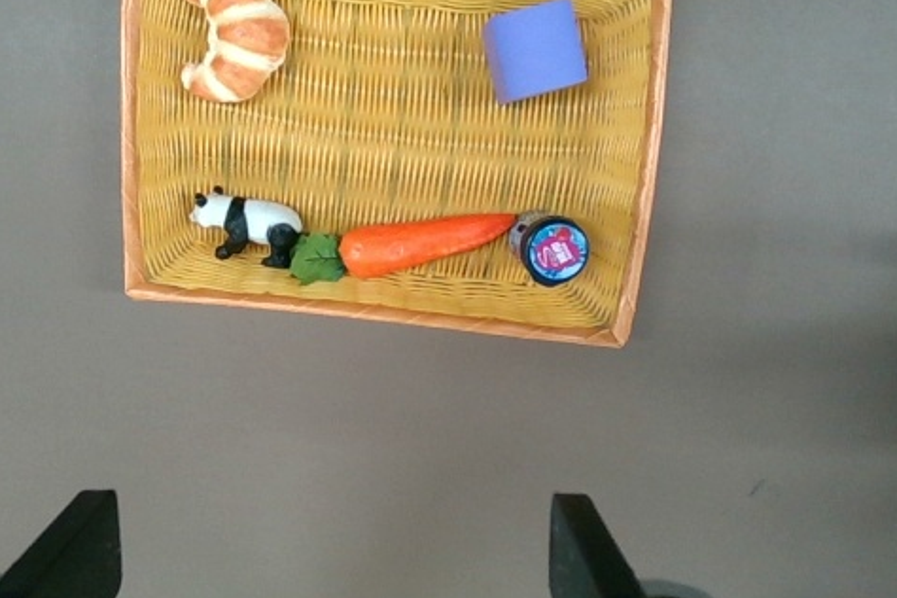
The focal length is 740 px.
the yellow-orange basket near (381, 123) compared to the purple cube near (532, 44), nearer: The purple cube
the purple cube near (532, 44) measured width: 6.7 centimetres
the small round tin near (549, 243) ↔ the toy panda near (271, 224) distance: 21.8 centimetres
